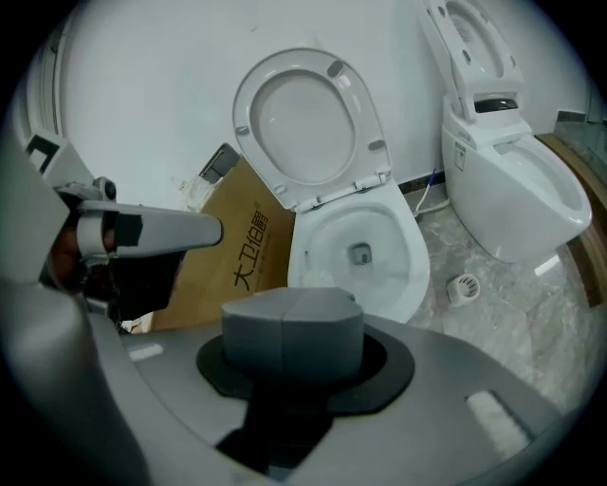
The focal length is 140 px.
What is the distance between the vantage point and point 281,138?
32.3 centimetres

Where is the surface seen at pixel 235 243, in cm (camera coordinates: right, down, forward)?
(-24.5, 0.9, 47.9)

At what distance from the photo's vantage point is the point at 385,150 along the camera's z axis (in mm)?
291

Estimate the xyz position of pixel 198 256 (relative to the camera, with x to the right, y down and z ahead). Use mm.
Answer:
(-303, 45, 354)

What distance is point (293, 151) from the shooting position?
0.347 meters

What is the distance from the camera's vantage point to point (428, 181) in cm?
64.0

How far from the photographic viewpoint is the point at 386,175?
1.139 feet

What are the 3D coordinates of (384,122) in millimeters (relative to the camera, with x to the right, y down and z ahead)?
(342, -505, 460)

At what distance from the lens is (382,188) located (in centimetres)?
37.4

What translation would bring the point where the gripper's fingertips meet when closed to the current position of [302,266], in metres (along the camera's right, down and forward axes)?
(-0.001, 0.021, 0.304)

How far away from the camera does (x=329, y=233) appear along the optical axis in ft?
1.655

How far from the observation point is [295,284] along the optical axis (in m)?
0.380

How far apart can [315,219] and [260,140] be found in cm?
28.9

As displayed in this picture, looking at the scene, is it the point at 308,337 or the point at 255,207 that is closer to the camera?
the point at 308,337

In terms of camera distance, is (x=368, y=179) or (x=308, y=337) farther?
(x=368, y=179)

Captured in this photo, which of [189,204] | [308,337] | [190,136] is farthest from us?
[190,136]

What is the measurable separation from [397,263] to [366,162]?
0.904 ft

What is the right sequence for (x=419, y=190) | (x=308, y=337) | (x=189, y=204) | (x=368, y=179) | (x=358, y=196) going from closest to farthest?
1. (x=308, y=337)
2. (x=368, y=179)
3. (x=358, y=196)
4. (x=189, y=204)
5. (x=419, y=190)

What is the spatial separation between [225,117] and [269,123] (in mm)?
392

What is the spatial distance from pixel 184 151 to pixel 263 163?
2.092 feet

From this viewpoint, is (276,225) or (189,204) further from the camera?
(276,225)

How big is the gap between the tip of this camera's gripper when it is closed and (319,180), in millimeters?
379

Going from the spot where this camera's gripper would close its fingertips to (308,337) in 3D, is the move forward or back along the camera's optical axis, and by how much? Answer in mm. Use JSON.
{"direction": "back", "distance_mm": 62}

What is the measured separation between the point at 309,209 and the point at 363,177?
0.208 meters

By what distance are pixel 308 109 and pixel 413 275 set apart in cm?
42.2

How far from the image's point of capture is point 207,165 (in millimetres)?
515

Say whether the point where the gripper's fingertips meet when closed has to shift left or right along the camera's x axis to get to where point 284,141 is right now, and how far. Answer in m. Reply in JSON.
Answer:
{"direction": "left", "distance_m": 0.047}
